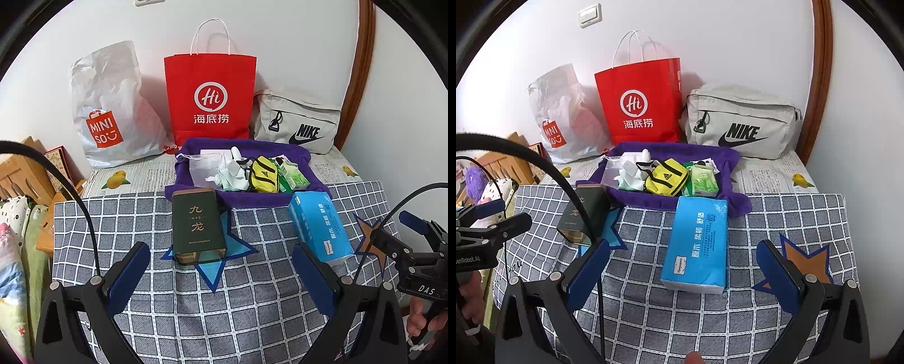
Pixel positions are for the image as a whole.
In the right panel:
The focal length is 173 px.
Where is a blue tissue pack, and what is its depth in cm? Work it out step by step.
Location: (697, 246)
Endpoints: (669, 241), (727, 248)
Span in the image = √((727 − 669)² + (248 − 241)²) = 58 px
Physical span ≈ 8.7 cm
Distance from the camera = focal length × physical span / span in the image = 173 × 8.7 / 58 = 25.9 cm
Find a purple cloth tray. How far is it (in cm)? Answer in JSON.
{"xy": [736, 202], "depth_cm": 33.5}
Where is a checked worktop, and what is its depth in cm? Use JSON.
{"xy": [792, 224], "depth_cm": 30.6}
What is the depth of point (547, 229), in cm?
32.6
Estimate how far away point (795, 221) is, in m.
0.307
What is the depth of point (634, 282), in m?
0.250
